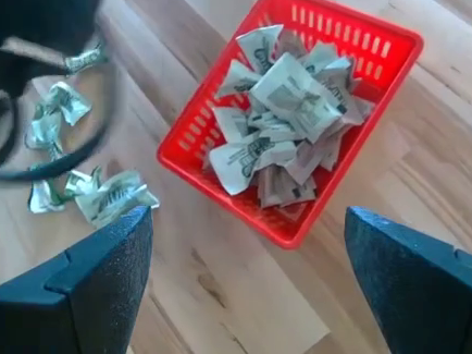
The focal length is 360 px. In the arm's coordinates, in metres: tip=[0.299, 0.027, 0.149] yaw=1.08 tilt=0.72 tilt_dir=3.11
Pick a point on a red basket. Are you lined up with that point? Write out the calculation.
Red basket: pixel (384, 47)
Where the gripper would land if lowered straight down: (305, 237)
Gap right in the image ≈ 0.057 m
Gap up in the image ≈ 0.123 m
Image right, in the arm's axes = (cos(yaw), sin(yaw)) = (cos(1.08), sin(1.08)) = (0.471, 0.882)
Image up, in the arm's axes = (-sin(yaw), cos(yaw)) = (-0.882, 0.471)
Move = gap right · image right + gap up · image up = 0.057 · (0.471, 0.882) + 0.123 · (-0.882, 0.471) = (-0.082, 0.108) m
Target = tip + move = (0.299, 0.027) + (-0.082, 0.108) = (0.217, 0.135) m
Distance to move = √((-0.082)² + 0.108²) = 0.136 m
Lined up (within 0.02 m)? 0.136 ≥ 0.02, so no
